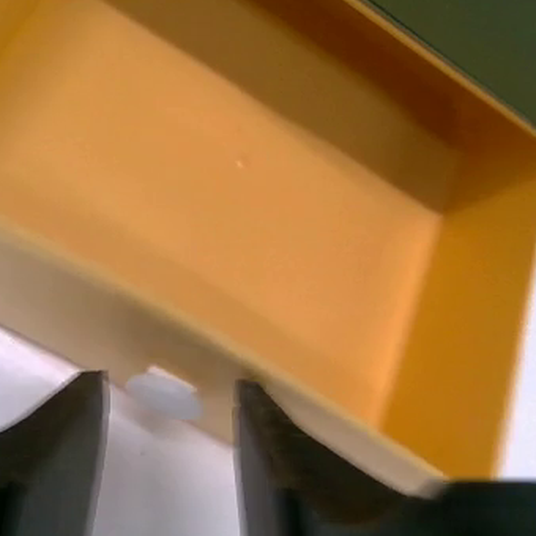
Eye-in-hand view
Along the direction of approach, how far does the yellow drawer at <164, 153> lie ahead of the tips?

The yellow drawer at <164, 153> is 11.3 cm ahead.

